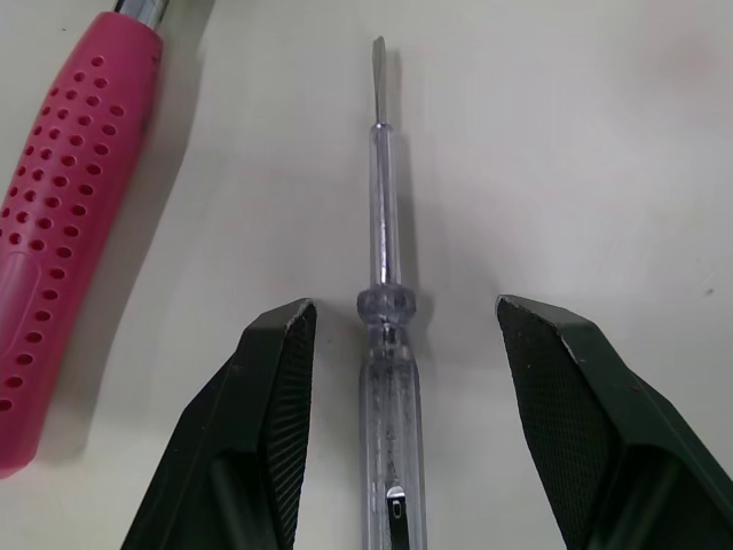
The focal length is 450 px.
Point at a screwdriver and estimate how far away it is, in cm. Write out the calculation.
Location: (393, 486)
Edge pixels: (359, 294), (412, 293)
Apparent size = sqrt((412 - 359)^2 + (294 - 293)^2) = 53 px
Actual size: about 1.2 cm
Depth = focal length * actual size / apparent size = 450 * 1.2 / 53 = 10.2 cm
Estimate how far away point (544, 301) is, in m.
0.104
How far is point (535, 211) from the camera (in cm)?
10.7
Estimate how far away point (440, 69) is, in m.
0.112
